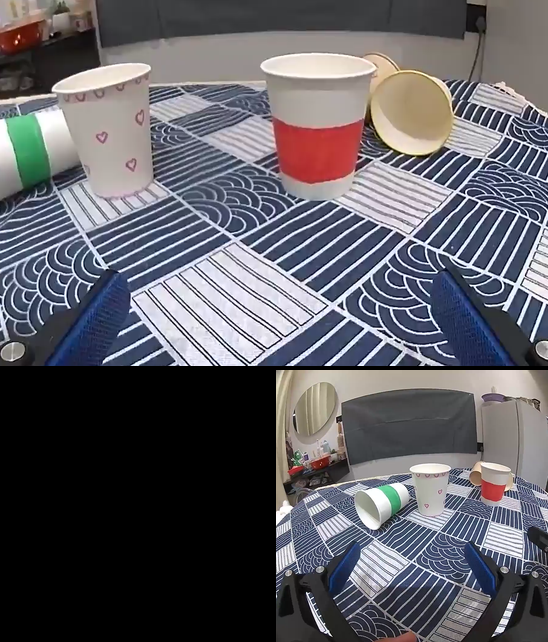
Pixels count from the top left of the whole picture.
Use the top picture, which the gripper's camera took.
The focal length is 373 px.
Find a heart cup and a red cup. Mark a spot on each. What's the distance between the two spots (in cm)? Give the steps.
Heart cup: pixel (110, 127), depth ≈ 23.7 cm
Red cup: pixel (317, 125), depth ≈ 22.8 cm
Difference in the image plane ≈ 13.9 cm
Depth difference = 23.7 − 22.8 = 0.9 cm
Distance = √(difference in the image plane² + depth difference²) = √(13.9² + 0.9²) = 13.9 cm
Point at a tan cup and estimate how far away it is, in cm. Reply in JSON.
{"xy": [413, 119], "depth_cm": 31.5}
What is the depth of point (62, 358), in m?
0.066
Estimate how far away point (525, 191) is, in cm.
25.0
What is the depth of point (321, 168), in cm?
24.5
